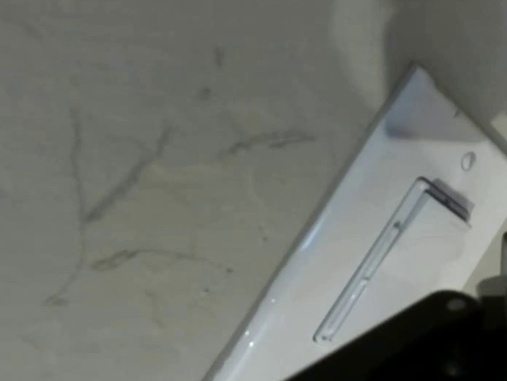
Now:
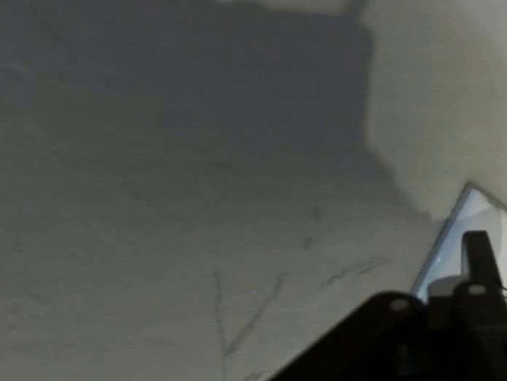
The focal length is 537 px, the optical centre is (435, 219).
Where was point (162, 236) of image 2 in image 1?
out of view
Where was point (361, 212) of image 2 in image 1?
[278, 68]
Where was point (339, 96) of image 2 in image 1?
out of view
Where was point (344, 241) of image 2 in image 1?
[255, 102]
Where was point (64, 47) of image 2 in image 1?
out of view
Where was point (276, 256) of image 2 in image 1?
[160, 103]
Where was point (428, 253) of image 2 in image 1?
[359, 138]
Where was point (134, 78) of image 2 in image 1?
out of view
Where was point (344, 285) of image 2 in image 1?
[252, 158]
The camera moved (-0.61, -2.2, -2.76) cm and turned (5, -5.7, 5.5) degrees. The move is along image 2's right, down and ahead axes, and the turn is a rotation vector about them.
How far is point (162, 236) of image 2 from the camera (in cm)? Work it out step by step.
Match in image 1: out of view, so can't triangulate
Depth by eye ≈ 14.7 cm
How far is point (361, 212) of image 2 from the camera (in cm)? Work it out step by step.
Match in image 1: (278, 68)
Lens distortion: small
Without the rotation = (278, 68) rotated by (-5, 5.7, -5.5) degrees = (326, 133)
Disparity in y = 133 - 212 = -79 px
Pixels from centre = 133 - 219 = -86 px
Depth = (focal length * move down - pixels from centre * move ahead) / disparity = (537 * (-2.2) - (-86) * (-2.76)) / (-79) = (-1181.4 - 237.36) / (-79) = -1418.76 / (-79) = 18.0 cm
